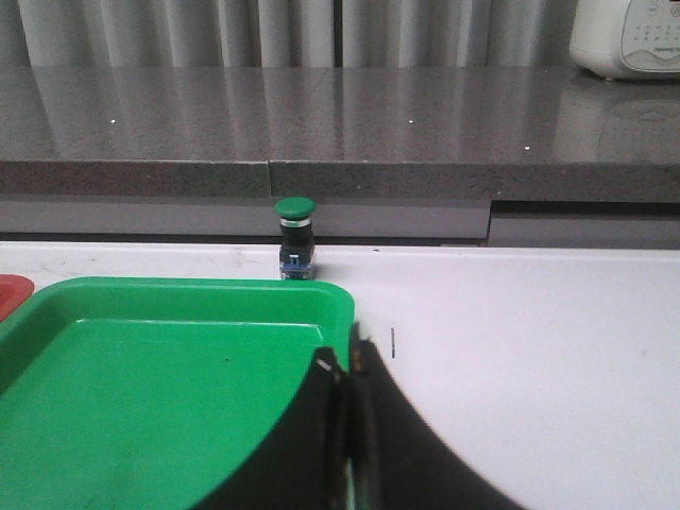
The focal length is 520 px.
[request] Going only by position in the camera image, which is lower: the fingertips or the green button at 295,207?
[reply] the fingertips
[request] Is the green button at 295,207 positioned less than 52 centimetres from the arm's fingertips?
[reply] yes
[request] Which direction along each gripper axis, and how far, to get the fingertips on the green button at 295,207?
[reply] left 4.2 centimetres; down 6.3 centimetres; forward 34.8 centimetres
